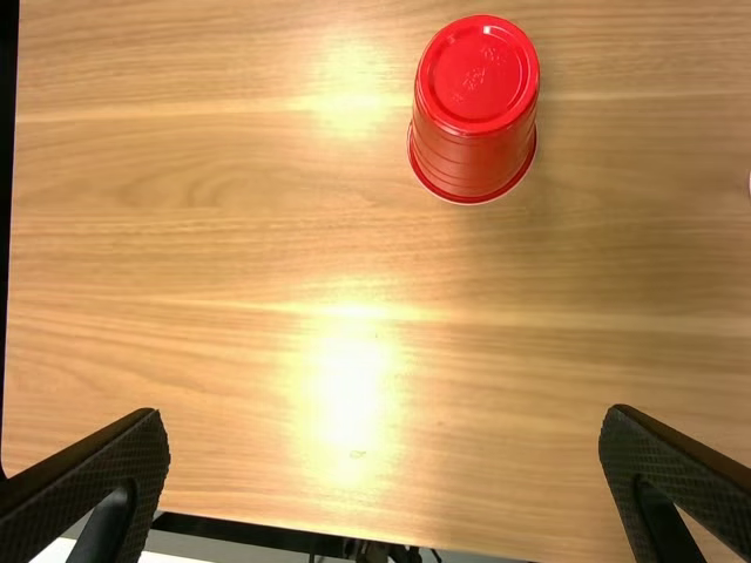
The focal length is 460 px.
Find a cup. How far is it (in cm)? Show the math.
Pixel: (473, 131)
Endpoints: (413, 107), (535, 112)
Apparent size = √((535 − 413)² + (112 − 107)²) = 122 px
Real size ≈ 6.5 cm
Distance from the camera = focal length × real size / apparent size = 460 × 6.5 / 122 = 24.5 cm
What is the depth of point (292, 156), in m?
0.367
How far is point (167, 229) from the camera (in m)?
0.385
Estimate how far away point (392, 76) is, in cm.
35.3
